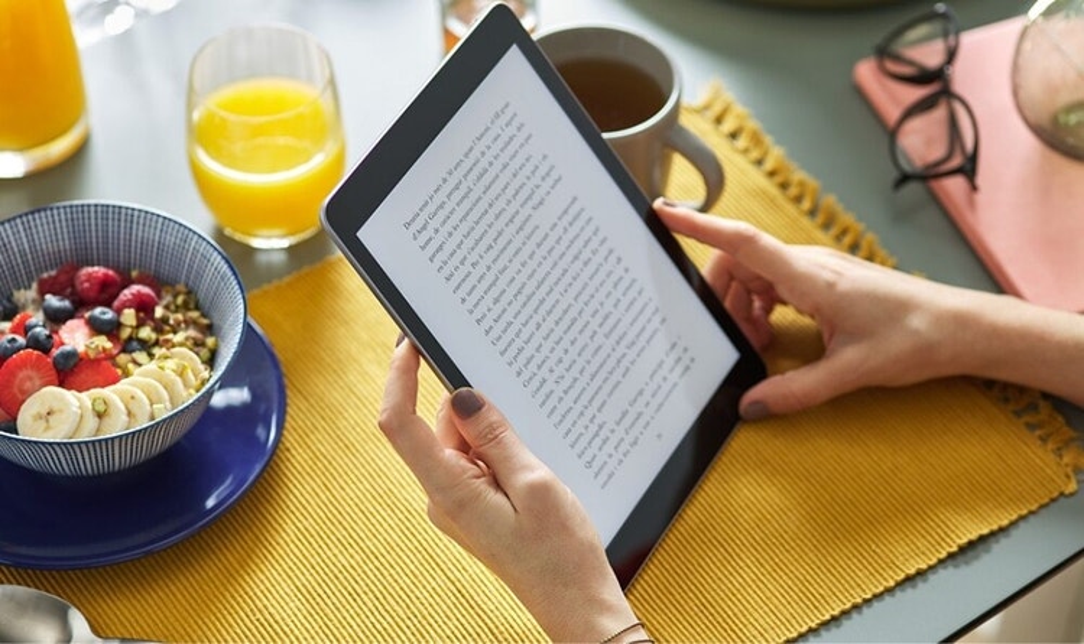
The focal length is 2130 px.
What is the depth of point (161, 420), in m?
0.93
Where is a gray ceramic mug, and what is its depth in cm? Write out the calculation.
Pixel: (632, 103)
Endpoints: (570, 28), (714, 202)
Apparent span = √((714 − 570)² + (202 − 28)²) = 226 px
True span ≈ 11.3 cm
Depth = focal length × true span / apparent span = 2130 × 11.3 / 226 = 106.5 cm
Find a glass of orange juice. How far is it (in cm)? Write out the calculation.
Pixel: (263, 132)
Endpoints: (257, 25), (272, 247)
Apparent span = √((272 − 257)² + (247 − 25)²) = 223 px
True span ≈ 11.2 cm
Depth = focal length × true span / apparent span = 2130 × 11.2 / 223 = 107.0 cm
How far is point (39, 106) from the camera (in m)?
1.09
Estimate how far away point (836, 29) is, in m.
1.20
